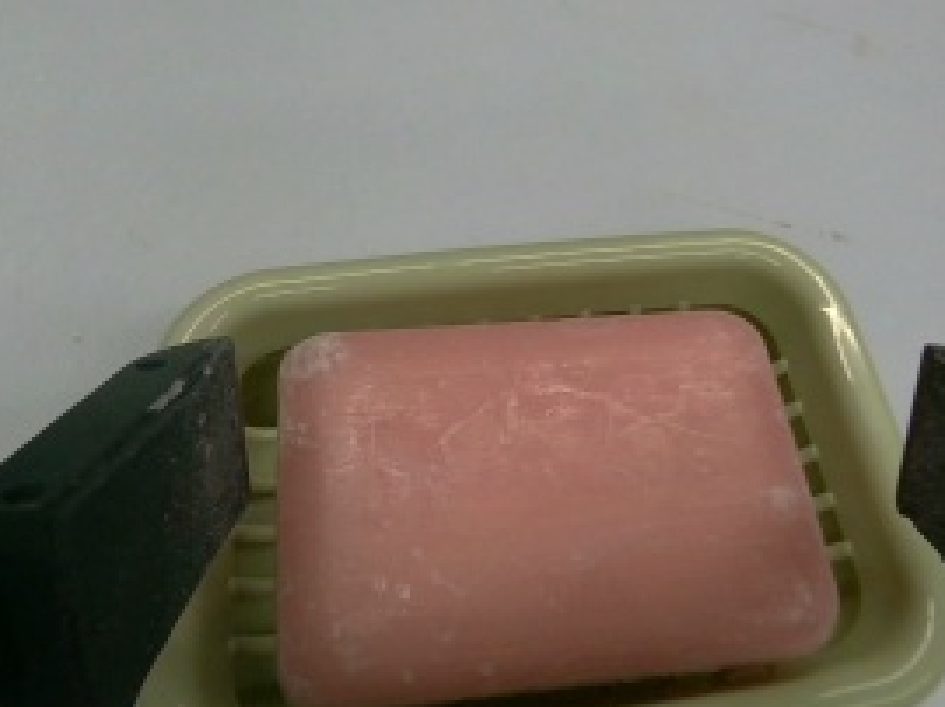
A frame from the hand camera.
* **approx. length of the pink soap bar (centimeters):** 7
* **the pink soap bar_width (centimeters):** 5
